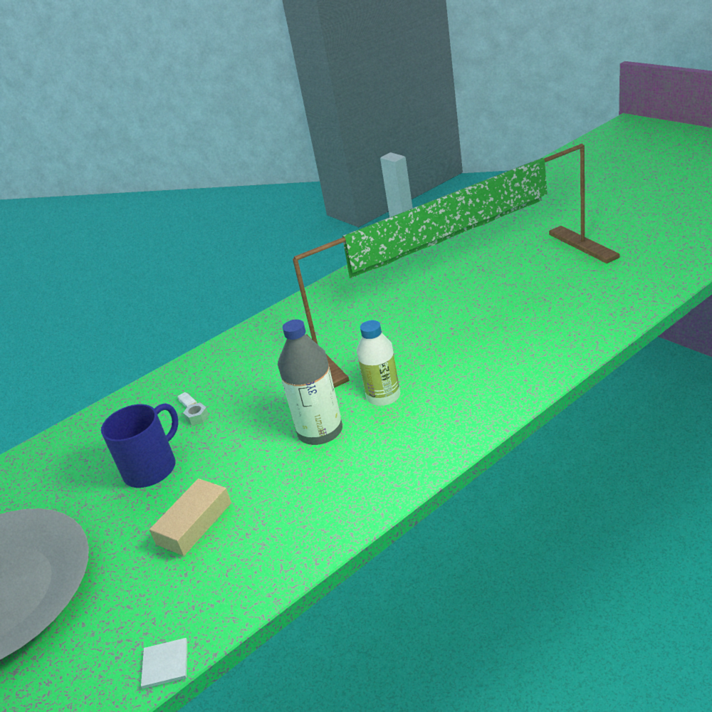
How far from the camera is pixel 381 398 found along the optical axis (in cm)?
119.4

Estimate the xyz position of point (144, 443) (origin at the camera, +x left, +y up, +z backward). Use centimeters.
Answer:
(29.5, -12.3, -110.4)

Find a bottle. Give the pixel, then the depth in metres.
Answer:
[308, 386], 1.093 metres

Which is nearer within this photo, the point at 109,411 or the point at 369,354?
the point at 369,354

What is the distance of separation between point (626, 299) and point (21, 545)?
1.00 metres

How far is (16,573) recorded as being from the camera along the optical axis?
3.409 ft

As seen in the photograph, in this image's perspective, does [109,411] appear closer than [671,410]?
Yes

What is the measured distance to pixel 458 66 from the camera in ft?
10.39

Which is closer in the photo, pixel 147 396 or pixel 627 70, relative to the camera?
pixel 147 396

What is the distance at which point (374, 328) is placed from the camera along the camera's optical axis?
114.3 cm

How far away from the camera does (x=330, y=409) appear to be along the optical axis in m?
1.13

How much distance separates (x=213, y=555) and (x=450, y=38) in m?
2.64

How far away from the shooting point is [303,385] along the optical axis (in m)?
1.09

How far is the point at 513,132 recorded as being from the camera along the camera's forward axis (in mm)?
3269

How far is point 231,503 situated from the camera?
108.3 cm

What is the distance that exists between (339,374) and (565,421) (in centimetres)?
96.8

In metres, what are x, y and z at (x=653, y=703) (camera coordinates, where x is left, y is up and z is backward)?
(-0.528, -0.615, -1.403)

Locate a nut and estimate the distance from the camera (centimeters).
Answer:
(196,414), 123.6 centimeters

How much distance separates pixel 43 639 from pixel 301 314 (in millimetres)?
715
